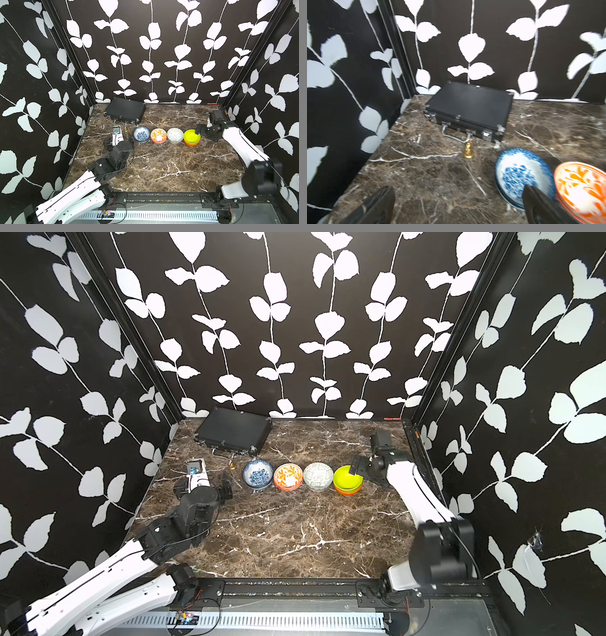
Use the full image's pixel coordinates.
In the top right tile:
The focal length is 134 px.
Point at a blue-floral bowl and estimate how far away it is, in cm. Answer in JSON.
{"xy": [521, 176], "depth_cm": 32.2}
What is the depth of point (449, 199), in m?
0.326
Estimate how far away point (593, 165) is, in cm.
35.6
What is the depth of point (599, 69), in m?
0.483
